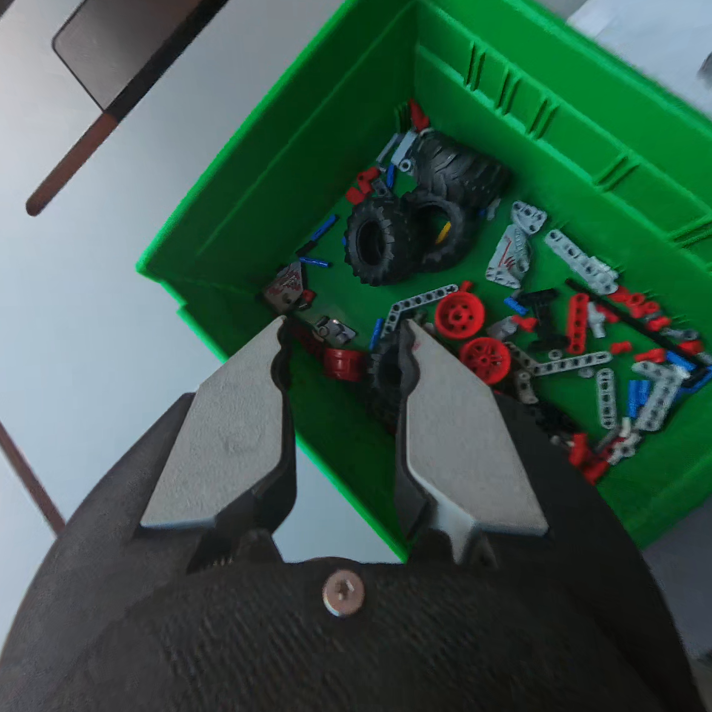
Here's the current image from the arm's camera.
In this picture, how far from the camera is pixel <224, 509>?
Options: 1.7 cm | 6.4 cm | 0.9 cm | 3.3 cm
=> 6.4 cm
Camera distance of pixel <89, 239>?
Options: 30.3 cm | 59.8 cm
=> 30.3 cm
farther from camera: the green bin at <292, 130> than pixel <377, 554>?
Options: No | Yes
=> No
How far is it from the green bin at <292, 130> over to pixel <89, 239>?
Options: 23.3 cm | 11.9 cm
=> 23.3 cm
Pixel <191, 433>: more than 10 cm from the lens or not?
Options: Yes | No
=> No
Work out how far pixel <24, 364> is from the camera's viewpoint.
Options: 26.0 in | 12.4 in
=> 12.4 in
